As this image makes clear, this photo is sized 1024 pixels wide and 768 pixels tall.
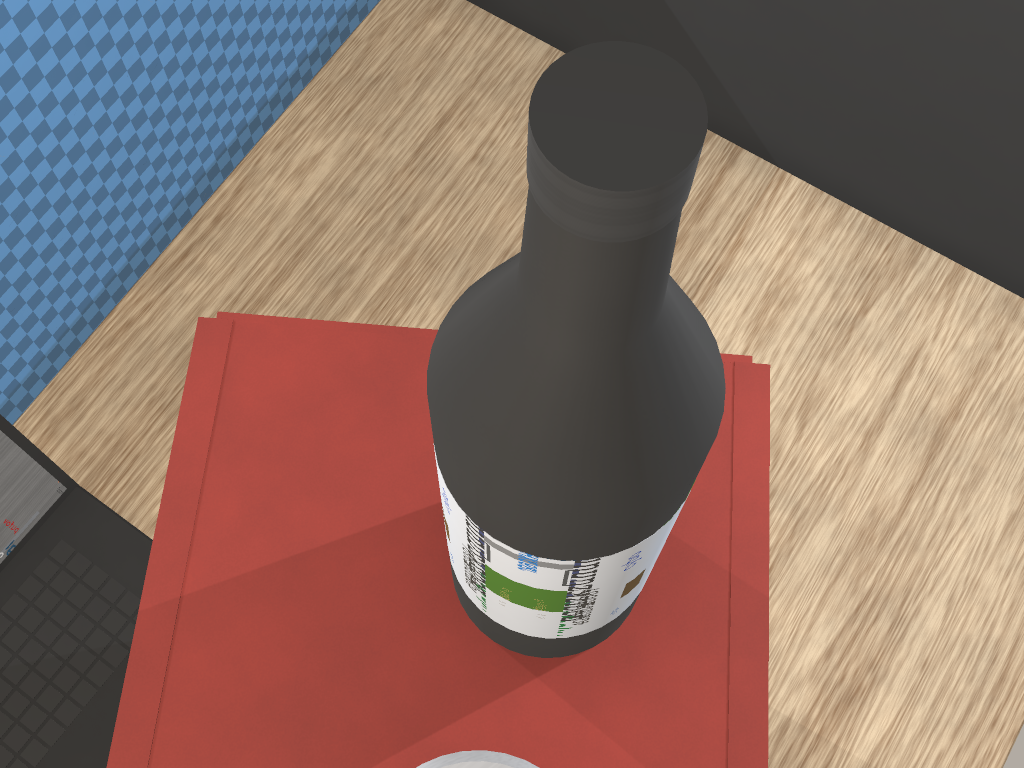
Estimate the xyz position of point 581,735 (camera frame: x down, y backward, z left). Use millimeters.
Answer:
(132, -457, -26)

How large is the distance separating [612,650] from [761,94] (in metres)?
0.781

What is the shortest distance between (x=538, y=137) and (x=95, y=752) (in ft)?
2.971

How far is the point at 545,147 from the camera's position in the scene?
7.93 inches

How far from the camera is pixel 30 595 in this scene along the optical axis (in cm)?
102.0

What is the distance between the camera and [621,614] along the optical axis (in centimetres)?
43.9

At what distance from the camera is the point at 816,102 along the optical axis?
1095 millimetres

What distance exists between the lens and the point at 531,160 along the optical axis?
0.209 m

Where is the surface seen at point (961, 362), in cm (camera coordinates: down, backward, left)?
(-2.0, -112.6, -41.5)

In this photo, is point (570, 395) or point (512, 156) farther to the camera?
point (512, 156)

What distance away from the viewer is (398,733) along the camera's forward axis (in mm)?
456

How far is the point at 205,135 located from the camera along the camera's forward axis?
4.018ft

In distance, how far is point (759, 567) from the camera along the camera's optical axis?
482 mm

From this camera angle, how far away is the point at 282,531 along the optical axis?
0.486m

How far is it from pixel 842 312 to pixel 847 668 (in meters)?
0.331

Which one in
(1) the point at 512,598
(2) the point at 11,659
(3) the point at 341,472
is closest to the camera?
(1) the point at 512,598

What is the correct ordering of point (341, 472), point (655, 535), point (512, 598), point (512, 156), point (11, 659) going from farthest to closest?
point (512, 156) > point (11, 659) > point (341, 472) > point (512, 598) > point (655, 535)

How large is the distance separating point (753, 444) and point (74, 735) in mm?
704

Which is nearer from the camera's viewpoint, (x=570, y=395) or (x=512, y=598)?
(x=570, y=395)

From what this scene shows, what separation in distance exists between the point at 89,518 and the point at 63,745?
0.616 feet

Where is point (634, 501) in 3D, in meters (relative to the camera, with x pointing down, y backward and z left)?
(0.028, -0.294, -0.029)

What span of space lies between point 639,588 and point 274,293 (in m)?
0.789

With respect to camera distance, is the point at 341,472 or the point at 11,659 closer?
the point at 341,472
